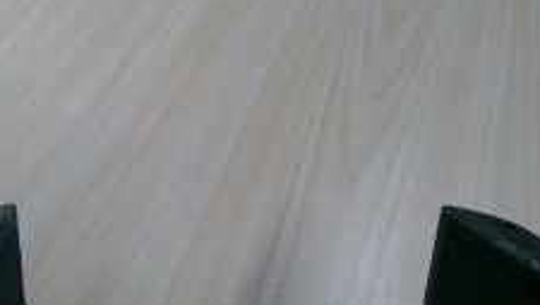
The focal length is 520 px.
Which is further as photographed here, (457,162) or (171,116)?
(457,162)

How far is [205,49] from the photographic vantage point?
18.4cm

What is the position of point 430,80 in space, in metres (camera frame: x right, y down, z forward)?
(0.059, -0.026, 0.212)

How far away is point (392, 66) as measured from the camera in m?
0.21

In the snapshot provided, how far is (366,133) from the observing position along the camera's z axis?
0.606ft

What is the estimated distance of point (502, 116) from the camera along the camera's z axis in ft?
0.70

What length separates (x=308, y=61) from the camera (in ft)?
0.65

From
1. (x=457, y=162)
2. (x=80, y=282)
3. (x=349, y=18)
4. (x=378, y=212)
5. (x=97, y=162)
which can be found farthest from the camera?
(x=349, y=18)

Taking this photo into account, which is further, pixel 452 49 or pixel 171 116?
pixel 452 49

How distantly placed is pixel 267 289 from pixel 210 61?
8.2 centimetres

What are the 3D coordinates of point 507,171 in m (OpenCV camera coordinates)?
(0.080, 0.007, 0.195)

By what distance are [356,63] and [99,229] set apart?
4.58 inches

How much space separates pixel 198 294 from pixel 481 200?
103 mm

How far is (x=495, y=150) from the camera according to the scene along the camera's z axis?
7.87 inches

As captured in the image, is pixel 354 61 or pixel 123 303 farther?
pixel 354 61

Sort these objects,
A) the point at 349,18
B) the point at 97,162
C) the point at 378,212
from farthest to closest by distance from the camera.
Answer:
the point at 349,18
the point at 378,212
the point at 97,162

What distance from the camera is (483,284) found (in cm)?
8.7

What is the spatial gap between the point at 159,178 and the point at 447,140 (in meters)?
0.10

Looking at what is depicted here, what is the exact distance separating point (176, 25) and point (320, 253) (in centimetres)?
9.4

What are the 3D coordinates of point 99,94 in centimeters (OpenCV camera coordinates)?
(-5.3, -1.8, 15.8)

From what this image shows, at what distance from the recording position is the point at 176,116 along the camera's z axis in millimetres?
163

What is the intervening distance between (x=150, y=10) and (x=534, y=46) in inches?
6.41

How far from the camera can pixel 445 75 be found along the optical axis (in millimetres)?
216
